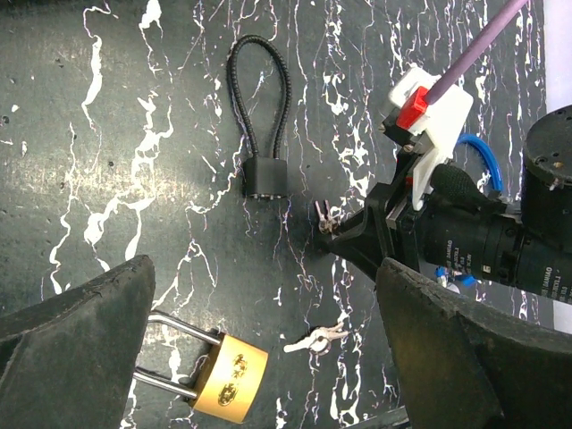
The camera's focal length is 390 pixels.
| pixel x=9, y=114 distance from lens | 223 mm |
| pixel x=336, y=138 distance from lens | 388 mm |
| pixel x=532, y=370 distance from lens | 62 mm |
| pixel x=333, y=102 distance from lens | 388 mm |
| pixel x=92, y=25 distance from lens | 254 mm |
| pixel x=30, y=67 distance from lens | 231 mm |
